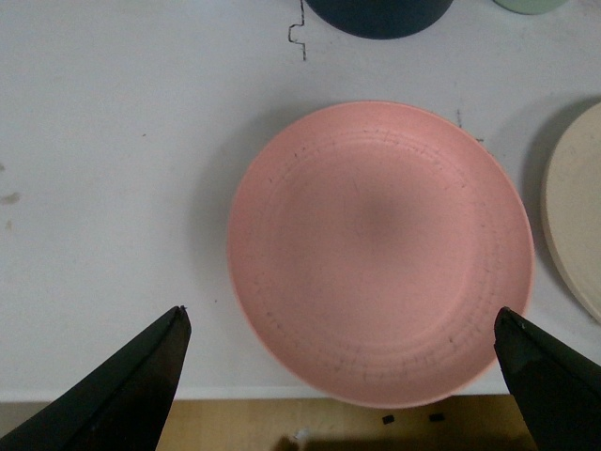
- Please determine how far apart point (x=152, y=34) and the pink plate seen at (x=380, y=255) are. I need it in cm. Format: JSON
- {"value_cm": 28.5}
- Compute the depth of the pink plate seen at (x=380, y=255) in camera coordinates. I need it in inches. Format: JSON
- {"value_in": 11.7}
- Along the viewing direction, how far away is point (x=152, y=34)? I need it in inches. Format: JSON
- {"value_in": 13.4}
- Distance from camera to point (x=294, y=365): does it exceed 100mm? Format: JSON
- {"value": true}
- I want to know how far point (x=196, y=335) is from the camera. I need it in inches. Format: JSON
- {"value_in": 10.9}
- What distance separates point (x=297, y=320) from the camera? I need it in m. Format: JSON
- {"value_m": 0.276}
